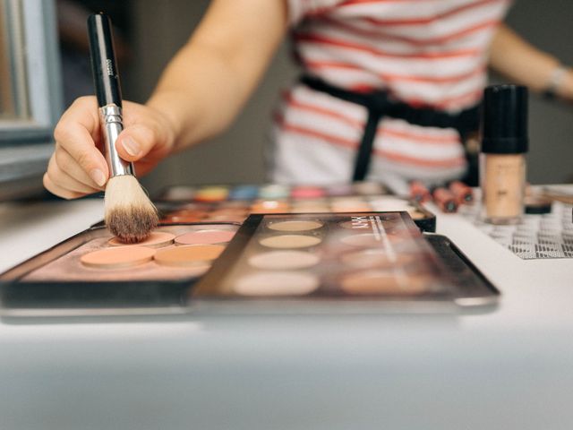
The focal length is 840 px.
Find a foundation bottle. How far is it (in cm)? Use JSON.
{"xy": [503, 153], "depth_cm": 59.8}
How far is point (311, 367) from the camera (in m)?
0.38
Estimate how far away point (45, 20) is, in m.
0.77
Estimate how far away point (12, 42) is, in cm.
75.4
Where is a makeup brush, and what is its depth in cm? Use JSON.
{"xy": [122, 178], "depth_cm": 50.2}
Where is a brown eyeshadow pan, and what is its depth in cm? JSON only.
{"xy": [383, 283], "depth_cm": 39.7}
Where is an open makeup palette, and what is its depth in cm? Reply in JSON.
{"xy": [282, 201], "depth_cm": 64.2}
